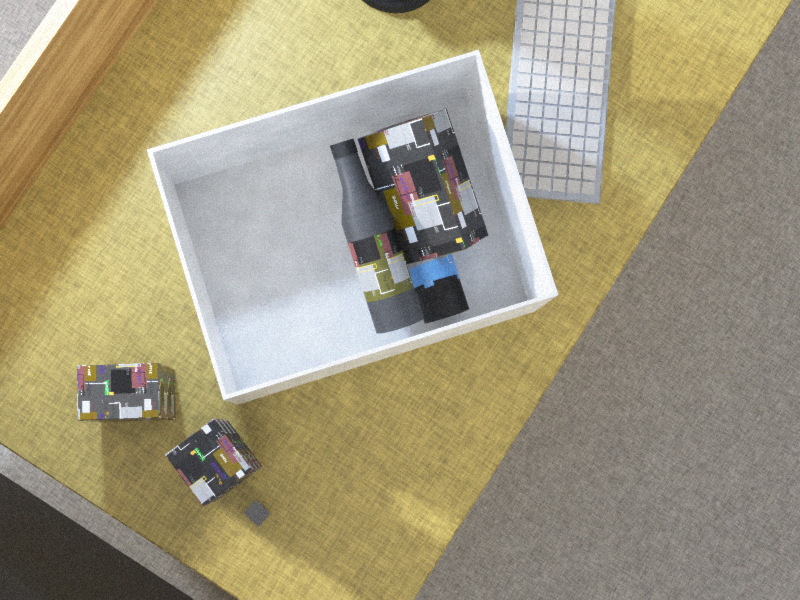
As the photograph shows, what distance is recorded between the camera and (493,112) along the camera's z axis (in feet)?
5.706

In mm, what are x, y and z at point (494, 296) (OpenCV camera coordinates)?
(122, -5, 1927)

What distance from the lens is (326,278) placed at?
1.922m

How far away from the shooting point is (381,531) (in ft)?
6.224

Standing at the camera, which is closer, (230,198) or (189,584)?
(230,198)

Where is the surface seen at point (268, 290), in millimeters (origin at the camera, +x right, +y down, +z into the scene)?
(-169, -12, 1918)

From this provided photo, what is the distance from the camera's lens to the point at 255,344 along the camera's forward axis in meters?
1.911

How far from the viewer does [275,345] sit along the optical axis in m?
1.912

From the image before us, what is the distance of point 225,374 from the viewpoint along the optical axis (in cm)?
178.3

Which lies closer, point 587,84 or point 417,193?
point 417,193

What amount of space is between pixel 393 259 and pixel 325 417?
25.8cm

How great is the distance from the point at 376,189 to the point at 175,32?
37.3 cm

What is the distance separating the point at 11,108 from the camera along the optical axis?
1683 mm

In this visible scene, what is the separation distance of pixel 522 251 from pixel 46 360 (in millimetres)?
621

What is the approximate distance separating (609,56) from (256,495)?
0.730 m

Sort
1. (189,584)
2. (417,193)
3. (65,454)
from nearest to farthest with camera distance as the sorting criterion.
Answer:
(417,193) < (65,454) < (189,584)

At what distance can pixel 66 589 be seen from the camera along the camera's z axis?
2.170 m

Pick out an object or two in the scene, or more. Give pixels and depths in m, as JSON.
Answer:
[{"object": "block", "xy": [257, 512], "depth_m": 1.878}]
